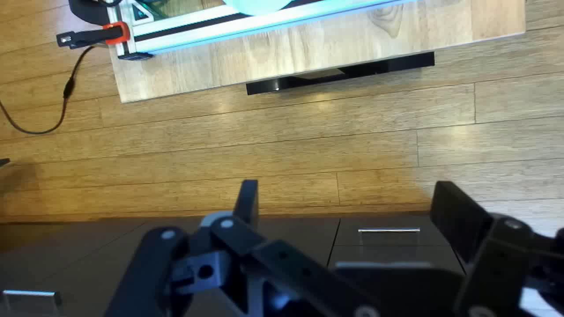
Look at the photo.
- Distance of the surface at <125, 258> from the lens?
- approx. 112.7 centimeters
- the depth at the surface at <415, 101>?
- approx. 117.9 centimeters
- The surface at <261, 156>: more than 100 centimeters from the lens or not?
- yes
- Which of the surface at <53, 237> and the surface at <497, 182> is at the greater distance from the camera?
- the surface at <53, 237>
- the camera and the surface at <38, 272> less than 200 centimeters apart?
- yes
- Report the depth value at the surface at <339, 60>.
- approx. 46.6 centimeters
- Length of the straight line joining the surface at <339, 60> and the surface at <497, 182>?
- approx. 100.3 centimeters
